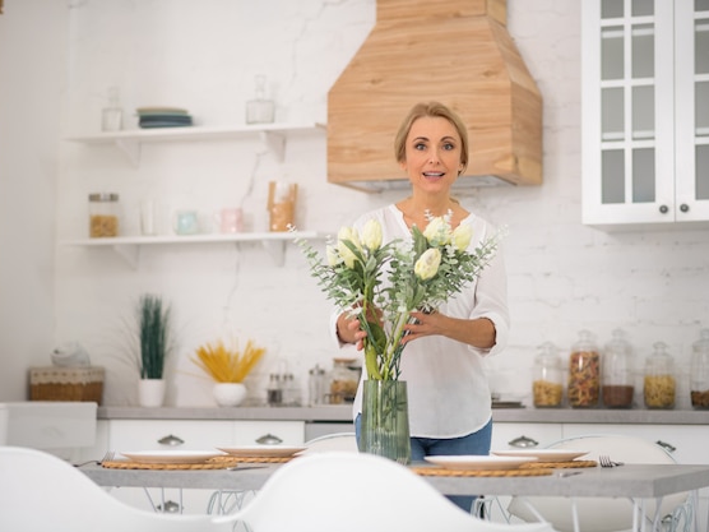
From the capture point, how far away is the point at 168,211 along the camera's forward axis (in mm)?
5503

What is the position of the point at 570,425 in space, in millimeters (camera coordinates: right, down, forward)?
(727, 536, 4329)

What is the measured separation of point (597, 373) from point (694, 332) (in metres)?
0.39

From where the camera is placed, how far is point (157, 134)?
17.4 ft

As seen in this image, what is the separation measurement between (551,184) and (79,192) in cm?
209

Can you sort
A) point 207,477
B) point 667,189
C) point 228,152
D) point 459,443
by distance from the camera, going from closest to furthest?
point 207,477, point 459,443, point 667,189, point 228,152

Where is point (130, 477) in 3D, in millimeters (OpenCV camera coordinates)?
(-416, 394, 2388)

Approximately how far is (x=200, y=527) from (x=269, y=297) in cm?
292

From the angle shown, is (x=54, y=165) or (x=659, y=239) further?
(x=54, y=165)

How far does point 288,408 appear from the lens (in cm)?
464

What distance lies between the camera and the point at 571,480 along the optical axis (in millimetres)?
2098

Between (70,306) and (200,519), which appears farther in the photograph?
(70,306)

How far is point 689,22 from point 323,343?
74.5 inches

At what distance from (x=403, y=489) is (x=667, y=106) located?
2832 mm

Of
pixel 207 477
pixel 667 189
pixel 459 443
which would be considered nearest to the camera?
pixel 207 477

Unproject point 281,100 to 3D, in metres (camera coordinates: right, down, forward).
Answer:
(-0.30, -0.69, 5.34)

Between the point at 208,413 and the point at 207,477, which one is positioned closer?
the point at 207,477

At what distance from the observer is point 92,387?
210 inches

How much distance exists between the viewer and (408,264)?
2448mm

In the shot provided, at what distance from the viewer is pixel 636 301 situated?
4764 mm

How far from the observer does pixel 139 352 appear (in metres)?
5.50

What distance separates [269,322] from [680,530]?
73.3 inches

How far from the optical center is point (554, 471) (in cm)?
228
